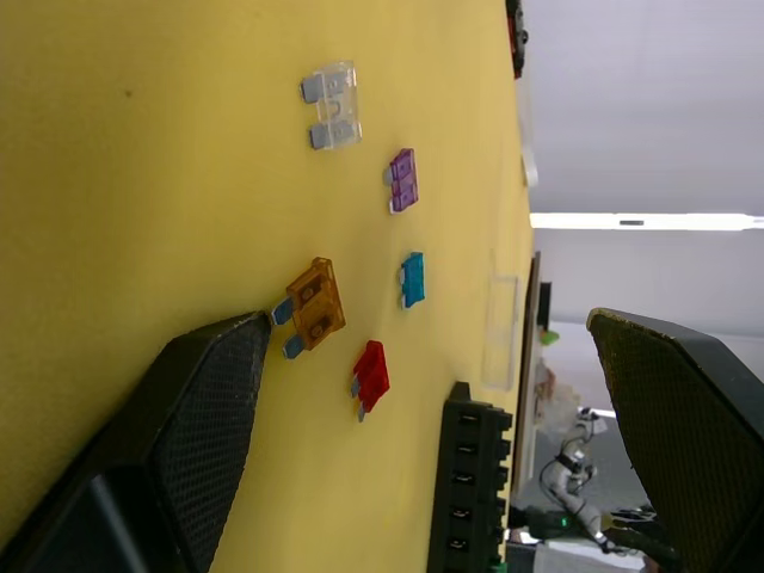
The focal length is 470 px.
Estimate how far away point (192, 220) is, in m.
0.077
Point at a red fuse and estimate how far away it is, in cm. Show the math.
Location: (370, 373)
Edges: (370, 340), (370, 411)
Size in the image = 411 - 340 = 71 px
True size: about 2.1 cm
Distance = focal length * true size / size in the image = 470 * 2.1 / 71 = 13.9 cm
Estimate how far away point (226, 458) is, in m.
0.072
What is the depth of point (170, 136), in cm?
7.1
